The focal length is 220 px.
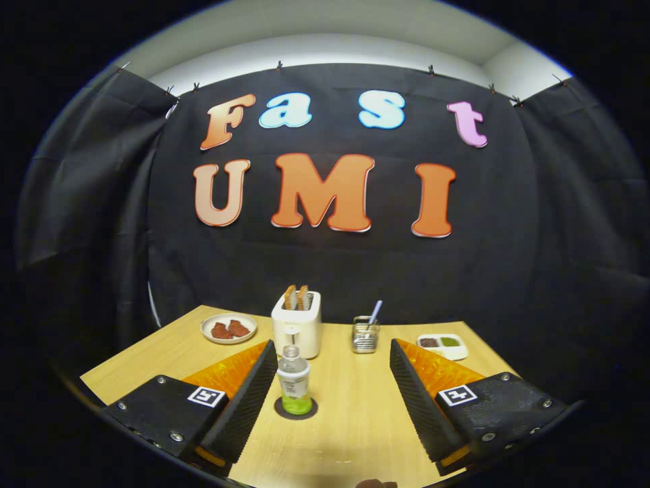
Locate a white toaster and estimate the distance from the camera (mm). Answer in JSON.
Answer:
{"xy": [296, 327], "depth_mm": 524}

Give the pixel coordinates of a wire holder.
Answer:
(365, 334)

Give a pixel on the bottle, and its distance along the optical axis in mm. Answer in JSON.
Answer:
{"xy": [294, 379], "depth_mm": 281}

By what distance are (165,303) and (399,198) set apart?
1343 mm

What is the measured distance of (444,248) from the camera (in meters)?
0.72

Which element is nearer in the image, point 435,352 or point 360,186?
point 435,352

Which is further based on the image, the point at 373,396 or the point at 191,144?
the point at 191,144

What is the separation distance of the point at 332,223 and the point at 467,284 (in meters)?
0.59

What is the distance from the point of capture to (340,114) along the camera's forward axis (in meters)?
0.74

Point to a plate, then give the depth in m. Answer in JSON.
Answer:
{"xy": [229, 329], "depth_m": 0.659}

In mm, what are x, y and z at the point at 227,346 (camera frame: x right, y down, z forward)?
(-312, 364, 584)

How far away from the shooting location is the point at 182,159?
888 mm

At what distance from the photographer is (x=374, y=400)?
1.130ft

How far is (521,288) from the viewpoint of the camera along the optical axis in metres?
0.66

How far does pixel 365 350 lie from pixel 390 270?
1.118ft

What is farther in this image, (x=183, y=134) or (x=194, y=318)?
(x=183, y=134)

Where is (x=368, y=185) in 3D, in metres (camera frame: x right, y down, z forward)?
(0.151, -0.236, 0.743)

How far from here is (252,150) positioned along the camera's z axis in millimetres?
813

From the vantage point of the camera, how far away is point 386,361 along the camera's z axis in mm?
484

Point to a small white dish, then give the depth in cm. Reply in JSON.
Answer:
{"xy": [443, 346], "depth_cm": 54.0}

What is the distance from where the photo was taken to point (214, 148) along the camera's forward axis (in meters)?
0.85

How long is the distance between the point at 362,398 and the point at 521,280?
851mm

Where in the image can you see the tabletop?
(356, 420)
